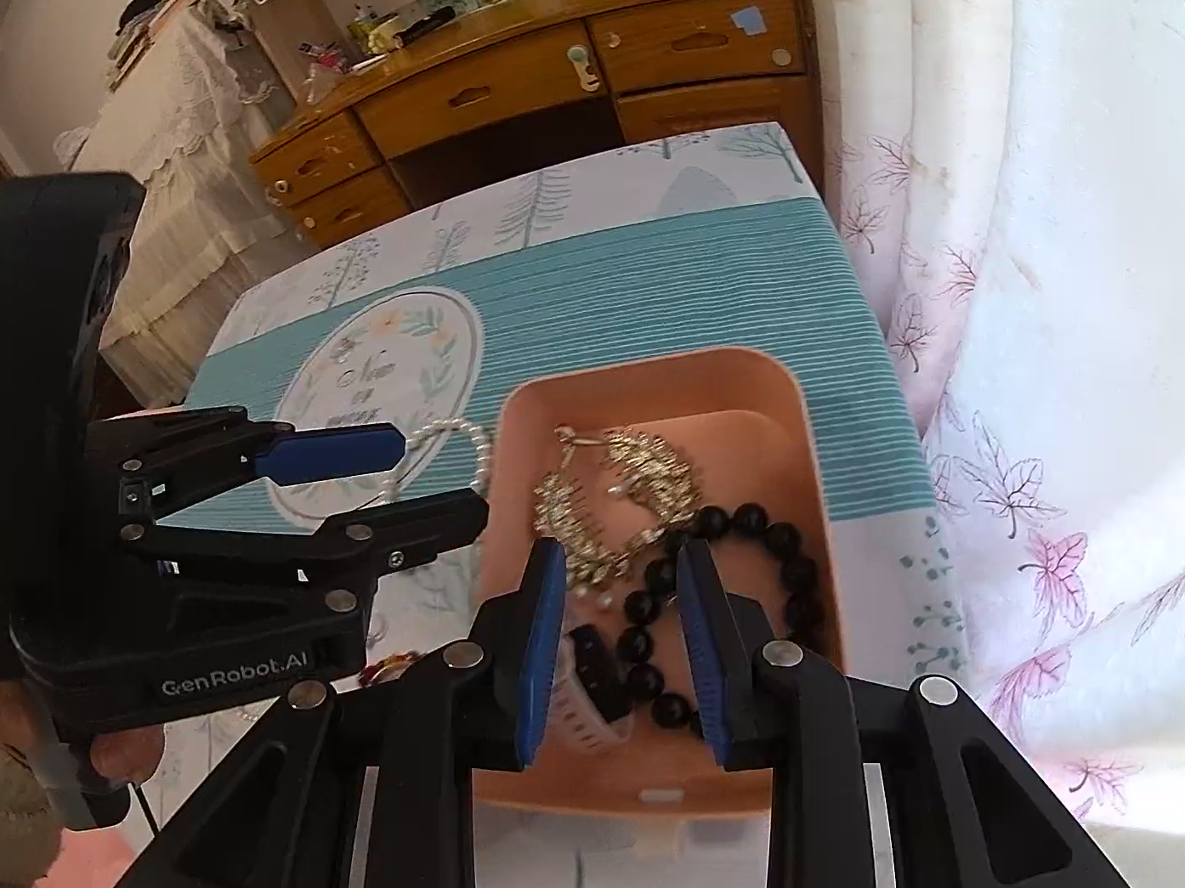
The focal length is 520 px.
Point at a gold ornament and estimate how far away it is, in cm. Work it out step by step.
Location: (654, 476)
Edges: (563, 447), (647, 547)
Span in pixels = √((647 − 563)² + (547 − 447)²) = 131 px
Actual span ≈ 6.2 cm
Depth = focal length × actual span / span in pixels = 520 × 6.2 / 131 = 24.6 cm
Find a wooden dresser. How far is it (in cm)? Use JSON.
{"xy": [569, 70], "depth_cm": 73.2}
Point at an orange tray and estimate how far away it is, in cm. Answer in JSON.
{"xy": [730, 407], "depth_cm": 24.6}
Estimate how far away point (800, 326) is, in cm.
26.8
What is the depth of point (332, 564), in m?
0.109
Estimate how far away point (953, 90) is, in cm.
26.2
